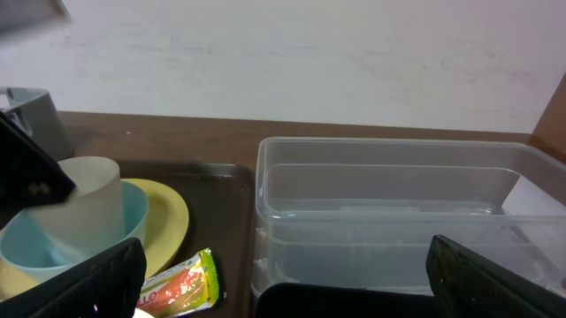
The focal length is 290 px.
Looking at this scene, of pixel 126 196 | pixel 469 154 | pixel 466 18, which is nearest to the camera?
pixel 126 196

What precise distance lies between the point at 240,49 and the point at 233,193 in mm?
299

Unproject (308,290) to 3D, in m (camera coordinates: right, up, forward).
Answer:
(0.021, -0.100, 0.216)

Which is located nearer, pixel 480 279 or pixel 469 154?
pixel 480 279

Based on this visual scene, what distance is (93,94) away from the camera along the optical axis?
59.2 centimetres

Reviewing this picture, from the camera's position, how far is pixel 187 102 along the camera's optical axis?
0.598 meters

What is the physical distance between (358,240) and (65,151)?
470 mm

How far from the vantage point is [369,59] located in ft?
1.806

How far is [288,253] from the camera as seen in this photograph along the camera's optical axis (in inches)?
9.53

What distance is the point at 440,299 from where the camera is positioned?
0.083 metres

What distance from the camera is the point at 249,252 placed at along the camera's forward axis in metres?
0.290

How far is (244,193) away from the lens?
1.280ft

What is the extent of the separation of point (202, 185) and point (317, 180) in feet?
0.533

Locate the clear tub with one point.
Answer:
[399, 220]

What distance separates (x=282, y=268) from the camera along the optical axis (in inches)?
10.37

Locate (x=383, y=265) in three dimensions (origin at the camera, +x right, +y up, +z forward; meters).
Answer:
(0.091, -0.096, 0.253)

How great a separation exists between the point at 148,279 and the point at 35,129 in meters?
0.309

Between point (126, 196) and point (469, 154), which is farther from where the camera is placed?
point (469, 154)
